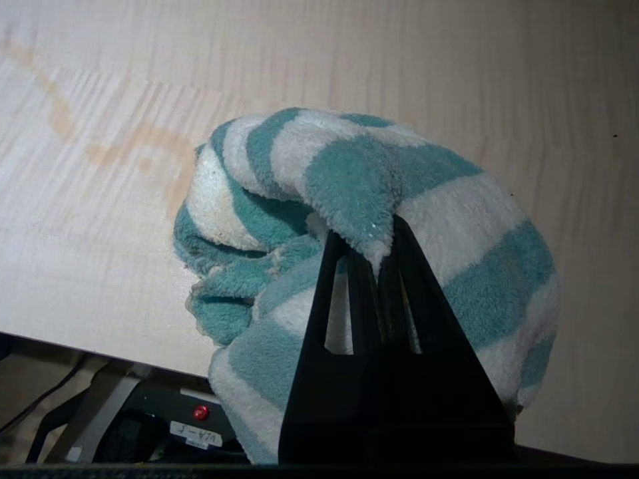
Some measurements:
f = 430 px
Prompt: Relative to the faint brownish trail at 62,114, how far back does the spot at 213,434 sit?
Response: 45.7 centimetres

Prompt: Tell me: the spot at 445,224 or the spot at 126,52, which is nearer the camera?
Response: the spot at 445,224

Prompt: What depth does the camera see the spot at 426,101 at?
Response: 31.7 centimetres

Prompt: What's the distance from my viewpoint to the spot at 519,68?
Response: 31.7 centimetres

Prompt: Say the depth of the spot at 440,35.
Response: 33.1 centimetres

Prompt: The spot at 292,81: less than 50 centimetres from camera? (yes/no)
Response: yes

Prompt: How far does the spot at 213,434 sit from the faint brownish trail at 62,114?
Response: 64.4 centimetres

